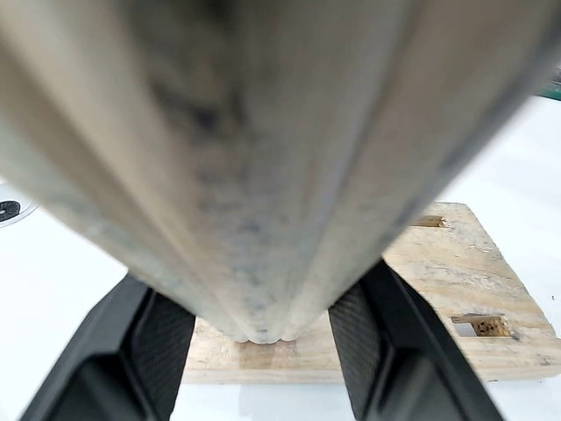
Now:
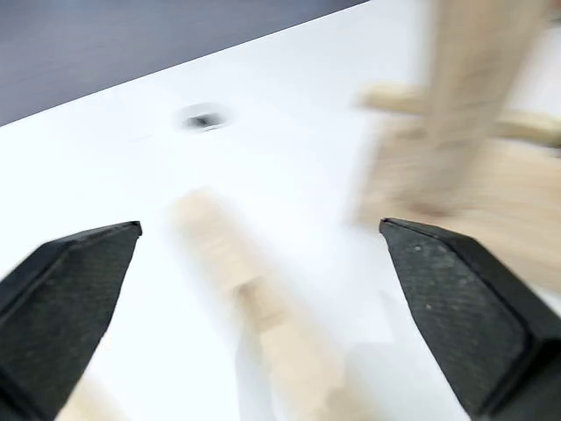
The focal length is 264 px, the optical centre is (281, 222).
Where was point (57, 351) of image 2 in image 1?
on the gripper
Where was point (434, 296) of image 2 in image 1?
on the gripper
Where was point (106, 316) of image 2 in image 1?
on the gripper
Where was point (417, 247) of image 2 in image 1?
on the gripper
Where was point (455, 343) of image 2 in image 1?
on the gripper
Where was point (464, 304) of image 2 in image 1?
on the gripper
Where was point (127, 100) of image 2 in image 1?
out of view
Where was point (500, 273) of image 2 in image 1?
on the gripper
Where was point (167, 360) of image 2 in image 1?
out of view
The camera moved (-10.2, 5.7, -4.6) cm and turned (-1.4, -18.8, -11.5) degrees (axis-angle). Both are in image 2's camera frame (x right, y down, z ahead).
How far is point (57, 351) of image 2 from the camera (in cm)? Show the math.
Same point in image 1: it moves with the camera, so can't triangulate
Depth: about 6.0 cm
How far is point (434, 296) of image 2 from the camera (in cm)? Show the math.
Same point in image 1: it moves with the camera, so can't triangulate
Depth: about 6.9 cm
